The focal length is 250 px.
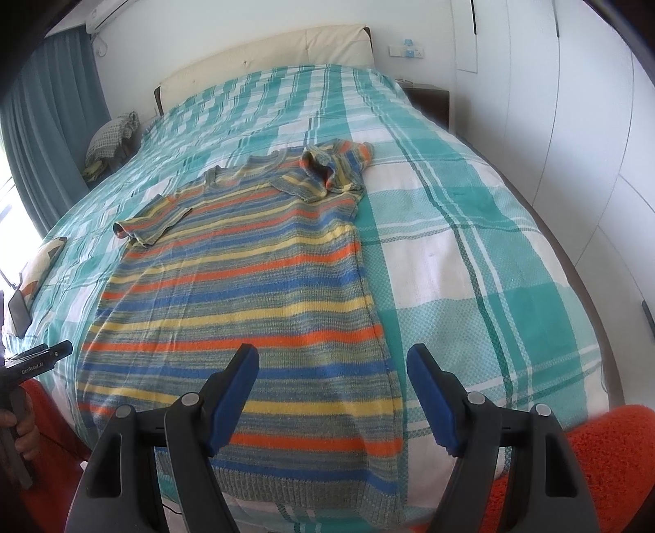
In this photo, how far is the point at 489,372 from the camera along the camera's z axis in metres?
0.146

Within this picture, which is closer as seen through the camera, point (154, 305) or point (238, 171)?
point (154, 305)

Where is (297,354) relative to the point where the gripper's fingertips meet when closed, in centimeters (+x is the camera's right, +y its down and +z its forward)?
(-2.6, 1.7, 5.0)

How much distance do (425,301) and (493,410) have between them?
13.4cm

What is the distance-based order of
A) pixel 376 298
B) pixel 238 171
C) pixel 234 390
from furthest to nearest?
pixel 238 171
pixel 376 298
pixel 234 390

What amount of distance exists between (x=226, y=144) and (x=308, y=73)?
3.451 feet

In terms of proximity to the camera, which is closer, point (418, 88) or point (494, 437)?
point (494, 437)

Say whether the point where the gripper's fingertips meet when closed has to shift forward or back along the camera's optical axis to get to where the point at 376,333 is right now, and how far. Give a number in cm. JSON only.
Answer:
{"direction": "forward", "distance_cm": 5.0}

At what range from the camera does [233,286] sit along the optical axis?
0.231 m

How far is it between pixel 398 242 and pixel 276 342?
14.7 centimetres

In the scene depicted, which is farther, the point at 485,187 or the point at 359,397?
the point at 485,187

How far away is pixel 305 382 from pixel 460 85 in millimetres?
2072

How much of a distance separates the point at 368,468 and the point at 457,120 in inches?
84.23

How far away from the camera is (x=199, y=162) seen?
517 mm

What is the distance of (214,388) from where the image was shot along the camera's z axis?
2.97 inches

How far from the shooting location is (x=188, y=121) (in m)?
1.158

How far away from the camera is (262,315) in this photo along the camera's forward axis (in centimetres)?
20.4

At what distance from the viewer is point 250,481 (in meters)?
0.124

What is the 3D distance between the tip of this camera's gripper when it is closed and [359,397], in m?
0.046

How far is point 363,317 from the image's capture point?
0.189m

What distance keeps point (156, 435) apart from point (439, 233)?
0.867ft

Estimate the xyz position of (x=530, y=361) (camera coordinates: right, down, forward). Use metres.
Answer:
(0.153, 0.061, 0.140)

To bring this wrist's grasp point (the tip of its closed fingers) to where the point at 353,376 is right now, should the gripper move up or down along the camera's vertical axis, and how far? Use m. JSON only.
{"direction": "down", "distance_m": 0.026}

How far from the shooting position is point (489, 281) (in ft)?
0.630

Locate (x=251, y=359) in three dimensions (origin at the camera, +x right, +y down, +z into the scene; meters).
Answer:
(-0.034, 0.034, 0.102)

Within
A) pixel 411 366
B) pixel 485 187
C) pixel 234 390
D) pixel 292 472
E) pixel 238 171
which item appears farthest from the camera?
pixel 238 171

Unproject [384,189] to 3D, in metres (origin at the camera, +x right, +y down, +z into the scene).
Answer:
(0.068, -0.118, 0.304)
